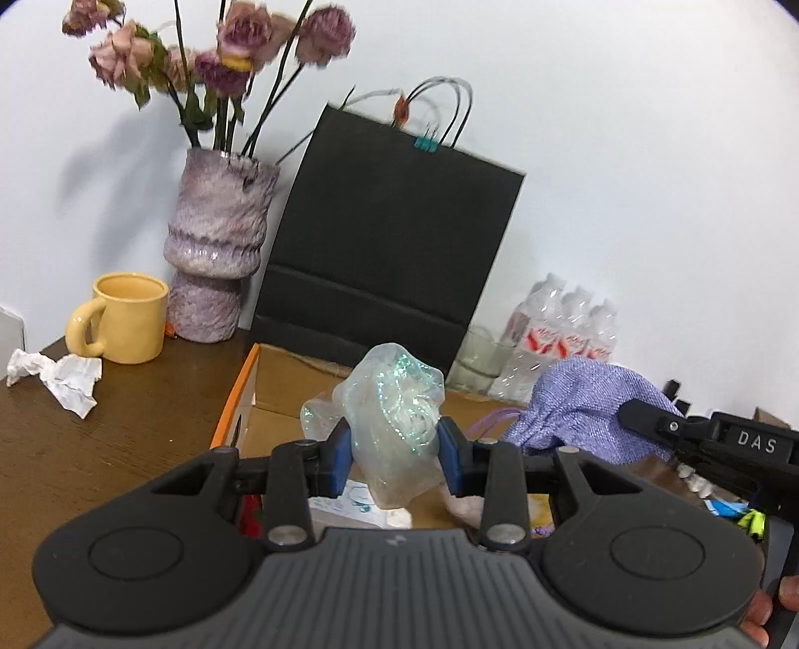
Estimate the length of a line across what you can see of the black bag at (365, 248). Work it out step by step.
Real span ≈ 25.0 cm
Edge pixels: (282, 219), (481, 290)
Span in pixels = √((481 - 282)² + (290 - 219)²) = 211 px
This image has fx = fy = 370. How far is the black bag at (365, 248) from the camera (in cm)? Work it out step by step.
Distance from the camera = focal length · real span / span in pixels = 370 · 25.0 / 211 = 43.8 cm
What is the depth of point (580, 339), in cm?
55.8
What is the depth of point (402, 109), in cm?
40.7
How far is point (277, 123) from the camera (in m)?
0.450
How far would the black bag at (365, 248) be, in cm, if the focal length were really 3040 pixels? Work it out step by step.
Distance from the camera = focal length · real span / span in pixels = 3040 · 25.0 / 211 = 360.2 cm
